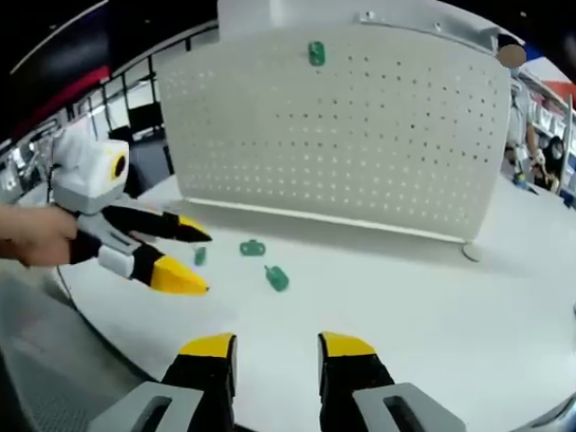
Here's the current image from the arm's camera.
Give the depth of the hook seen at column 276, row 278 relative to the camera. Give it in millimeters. 308 mm
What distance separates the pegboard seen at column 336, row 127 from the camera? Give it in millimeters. 351 mm
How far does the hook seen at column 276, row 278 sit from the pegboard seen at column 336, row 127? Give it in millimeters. 261 mm
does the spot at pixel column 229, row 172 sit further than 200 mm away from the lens Yes
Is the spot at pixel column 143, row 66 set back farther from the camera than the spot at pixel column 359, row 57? Yes
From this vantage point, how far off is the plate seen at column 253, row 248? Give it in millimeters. 363 mm
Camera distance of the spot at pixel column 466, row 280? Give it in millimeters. 278 mm
